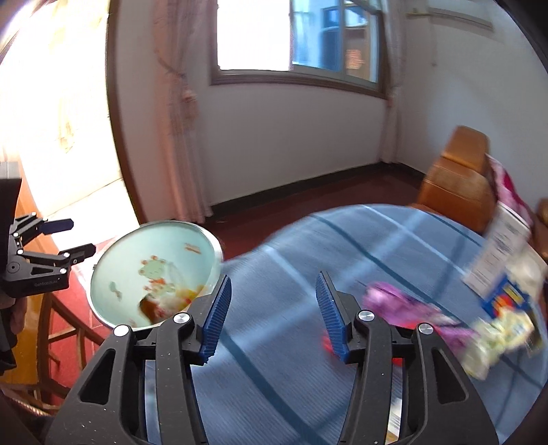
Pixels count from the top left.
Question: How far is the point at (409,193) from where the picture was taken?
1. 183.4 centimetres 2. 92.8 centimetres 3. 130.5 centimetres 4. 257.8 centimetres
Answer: 1

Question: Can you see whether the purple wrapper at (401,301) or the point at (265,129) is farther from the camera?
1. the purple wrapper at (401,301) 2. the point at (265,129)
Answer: 2

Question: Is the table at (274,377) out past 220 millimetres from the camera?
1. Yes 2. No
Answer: 2

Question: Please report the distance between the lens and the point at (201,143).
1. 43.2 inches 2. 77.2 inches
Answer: 1

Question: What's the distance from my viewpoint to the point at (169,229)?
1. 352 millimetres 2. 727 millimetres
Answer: 1

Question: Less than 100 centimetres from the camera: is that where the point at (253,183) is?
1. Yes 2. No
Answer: 2

